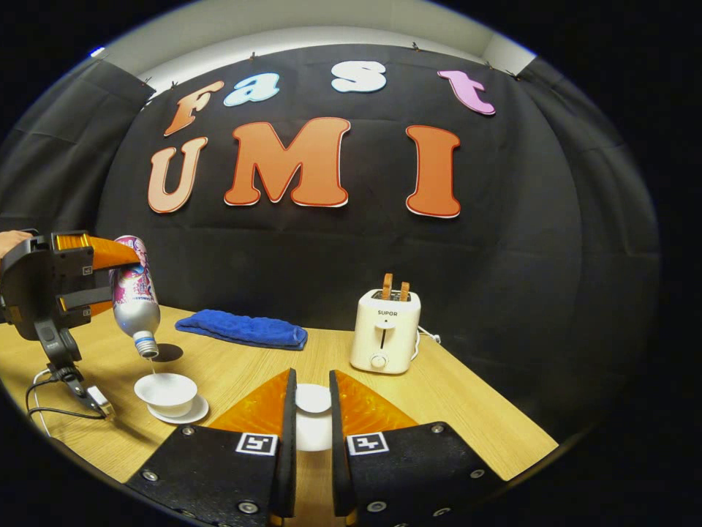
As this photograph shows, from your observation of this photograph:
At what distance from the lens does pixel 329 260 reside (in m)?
0.61

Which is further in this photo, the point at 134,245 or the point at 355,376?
the point at 355,376

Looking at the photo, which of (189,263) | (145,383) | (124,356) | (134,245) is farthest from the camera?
(189,263)

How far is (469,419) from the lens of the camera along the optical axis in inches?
9.30

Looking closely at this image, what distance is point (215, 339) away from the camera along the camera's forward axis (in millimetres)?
483

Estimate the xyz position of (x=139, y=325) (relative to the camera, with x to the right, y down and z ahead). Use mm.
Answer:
(-237, 81, 175)

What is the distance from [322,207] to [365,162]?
0.18 metres

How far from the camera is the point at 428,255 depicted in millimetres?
585

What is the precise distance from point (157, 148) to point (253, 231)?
68.0 centimetres

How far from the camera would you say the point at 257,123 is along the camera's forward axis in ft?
1.90

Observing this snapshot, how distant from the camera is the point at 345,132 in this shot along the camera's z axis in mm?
558

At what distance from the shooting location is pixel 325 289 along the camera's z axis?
0.62 metres

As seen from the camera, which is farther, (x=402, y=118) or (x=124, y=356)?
(x=402, y=118)

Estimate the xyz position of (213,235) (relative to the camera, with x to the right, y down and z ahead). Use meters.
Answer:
(-0.406, -0.100, 0.609)

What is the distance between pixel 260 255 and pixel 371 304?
36.9 centimetres

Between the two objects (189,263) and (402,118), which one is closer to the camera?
(402,118)

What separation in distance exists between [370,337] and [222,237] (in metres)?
0.52

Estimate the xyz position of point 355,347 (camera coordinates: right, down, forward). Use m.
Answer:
(0.014, 0.183, 0.428)

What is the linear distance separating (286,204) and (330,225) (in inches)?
5.48

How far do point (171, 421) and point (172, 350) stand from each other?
0.28m

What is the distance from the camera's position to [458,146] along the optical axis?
0.53 meters

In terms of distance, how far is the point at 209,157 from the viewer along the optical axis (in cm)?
59.1

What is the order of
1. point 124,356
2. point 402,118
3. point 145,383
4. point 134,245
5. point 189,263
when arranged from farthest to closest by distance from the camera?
point 189,263 → point 402,118 → point 124,356 → point 134,245 → point 145,383
